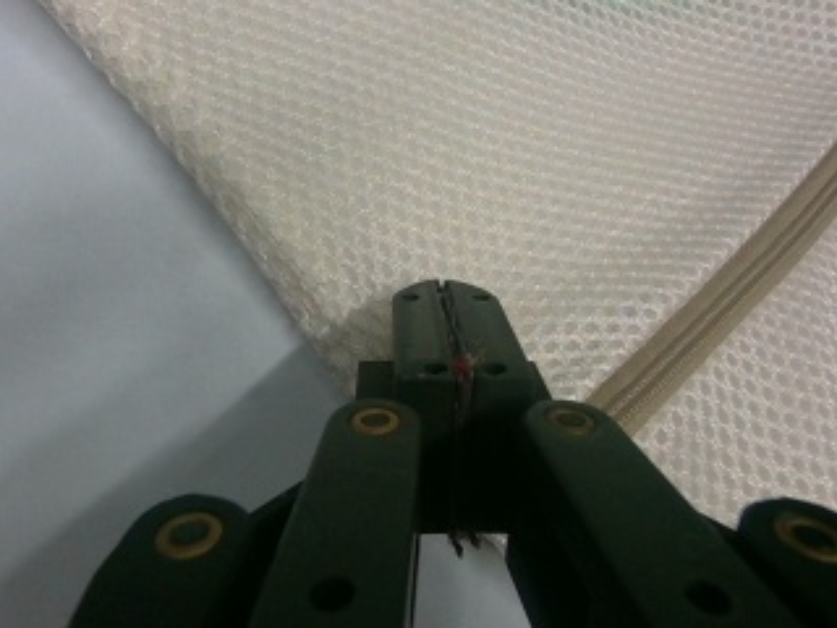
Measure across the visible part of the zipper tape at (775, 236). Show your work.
Actual size ≈ 1.3 cm
Edges: (769, 218), (805, 252)
Size in the image = √((805 - 769)² + (252 - 218)²) = 50 px
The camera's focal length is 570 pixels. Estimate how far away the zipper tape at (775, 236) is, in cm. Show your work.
Distance from the camera = focal length × actual size / size in the image = 570 × 1.3 / 50 = 14.8 cm
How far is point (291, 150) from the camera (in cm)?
11.5
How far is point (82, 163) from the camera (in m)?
0.10
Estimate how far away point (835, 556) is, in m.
0.05
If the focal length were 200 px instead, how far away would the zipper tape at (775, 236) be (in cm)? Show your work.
Distance from the camera = focal length × actual size / size in the image = 200 × 1.3 / 50 = 5.2 cm
